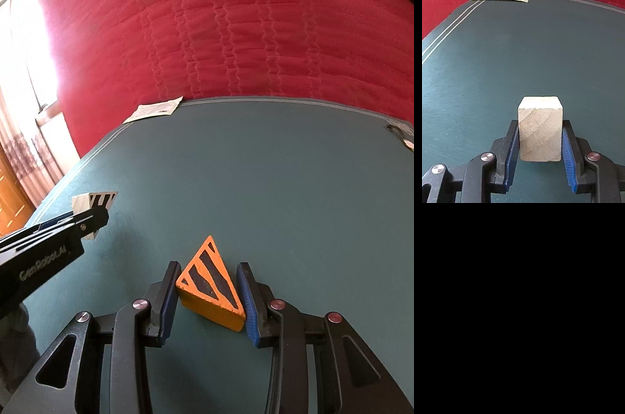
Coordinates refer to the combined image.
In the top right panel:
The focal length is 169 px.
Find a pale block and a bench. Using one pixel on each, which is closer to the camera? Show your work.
Pale block: pixel (540, 128), depth ≈ 11.1 cm
Bench: pixel (568, 59), depth ≈ 23.4 cm
Comparison: 11.1 < 23.4
Closer to the camera: pale block
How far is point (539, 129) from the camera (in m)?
0.111
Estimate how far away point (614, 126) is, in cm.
16.4
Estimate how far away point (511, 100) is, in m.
0.175
